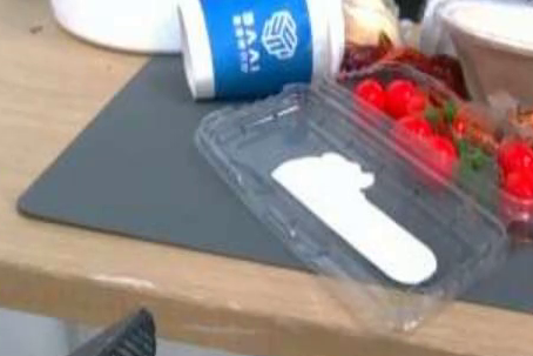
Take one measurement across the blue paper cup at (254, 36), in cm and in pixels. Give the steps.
True size ≈ 12.3 cm
Endpoints: (184, 60), (341, 8)
Apparent size = √((341 - 184)² + (60 - 8)²) = 165 px
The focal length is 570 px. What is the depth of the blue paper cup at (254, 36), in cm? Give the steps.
Depth = focal length · true size / apparent size = 570 · 12.3 / 165 = 42.5 cm
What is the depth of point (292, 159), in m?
0.38
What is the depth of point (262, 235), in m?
0.32
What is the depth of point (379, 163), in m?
0.37
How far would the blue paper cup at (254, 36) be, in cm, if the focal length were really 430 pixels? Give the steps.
Depth = focal length · true size / apparent size = 430 · 12.3 / 165 = 32.1 cm
